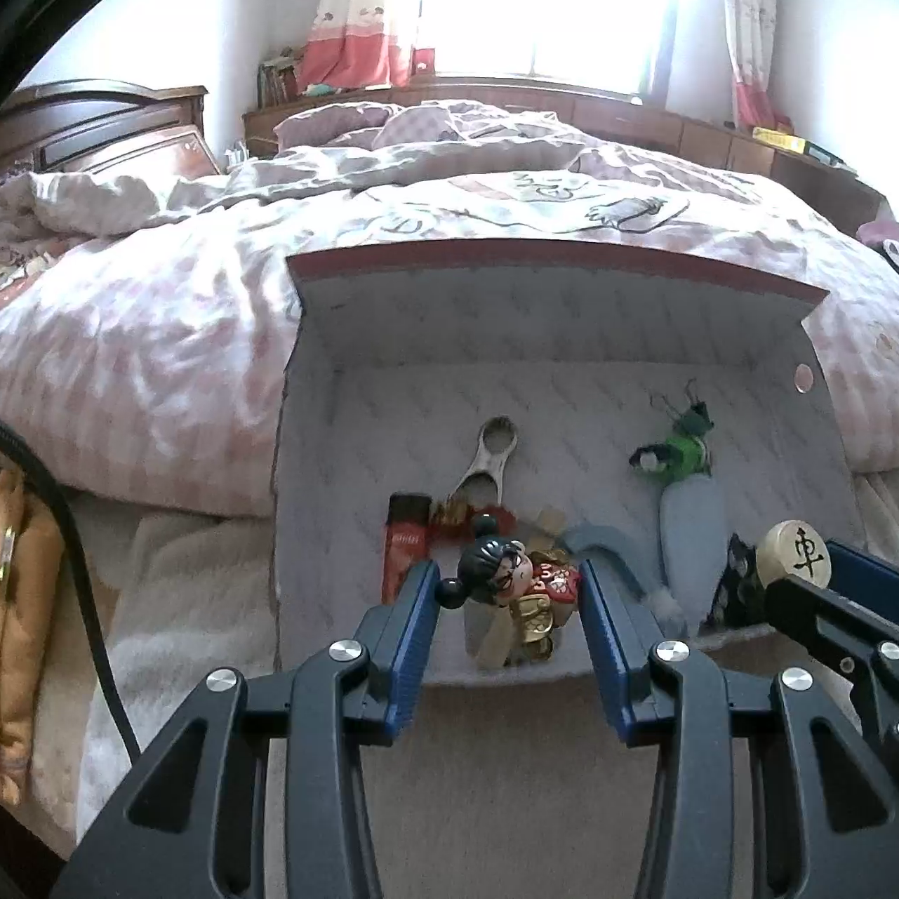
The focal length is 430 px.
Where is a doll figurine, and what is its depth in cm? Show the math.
Location: (538, 589)
Endpoints: (460, 559), (568, 619)
Size in pixels = √((568 − 460)² + (619 − 559)²) = 124 px
Real size ≈ 3.4 cm
Distance from the camera = focal length × real size / size in pixels = 430 × 3.4 / 124 = 11.8 cm
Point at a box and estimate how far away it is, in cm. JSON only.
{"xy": [425, 340], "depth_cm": 21.8}
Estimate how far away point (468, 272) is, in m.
0.174
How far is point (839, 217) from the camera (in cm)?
156.7
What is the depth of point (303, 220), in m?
0.310
